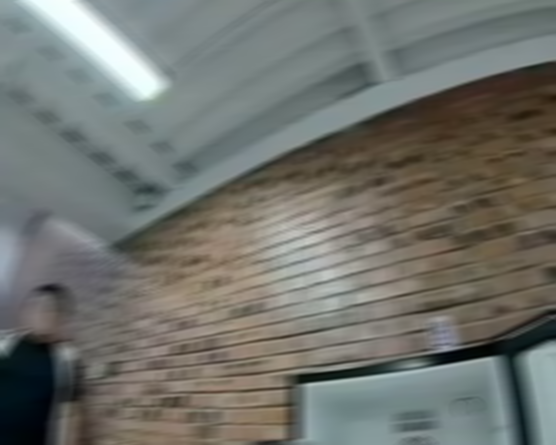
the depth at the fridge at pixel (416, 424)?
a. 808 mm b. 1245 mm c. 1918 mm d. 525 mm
d

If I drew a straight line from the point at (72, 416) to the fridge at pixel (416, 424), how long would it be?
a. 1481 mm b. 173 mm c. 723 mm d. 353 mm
a

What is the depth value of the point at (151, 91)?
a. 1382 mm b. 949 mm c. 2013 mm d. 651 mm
a

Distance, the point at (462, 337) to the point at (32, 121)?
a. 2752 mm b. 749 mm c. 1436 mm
a

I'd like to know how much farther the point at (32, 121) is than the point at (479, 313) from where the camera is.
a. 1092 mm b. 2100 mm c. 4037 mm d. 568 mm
a

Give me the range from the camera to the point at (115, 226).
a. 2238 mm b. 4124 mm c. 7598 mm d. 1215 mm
a

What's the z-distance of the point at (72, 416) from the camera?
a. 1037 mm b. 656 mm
a

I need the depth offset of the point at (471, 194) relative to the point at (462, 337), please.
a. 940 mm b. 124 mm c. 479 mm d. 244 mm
d

